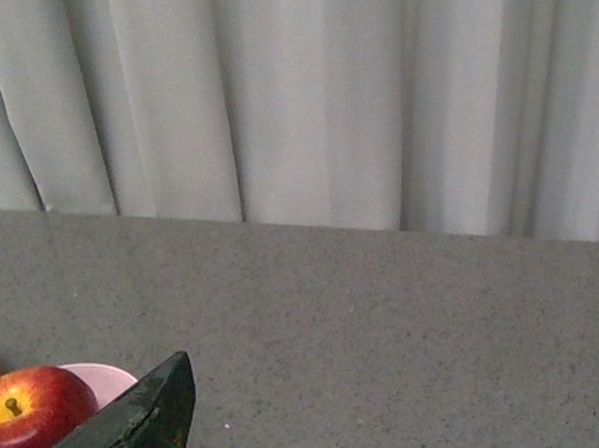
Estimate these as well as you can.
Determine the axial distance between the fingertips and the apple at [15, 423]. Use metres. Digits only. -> 0.173
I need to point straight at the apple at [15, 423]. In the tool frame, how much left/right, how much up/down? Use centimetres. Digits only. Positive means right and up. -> [-21.8, -20.2]
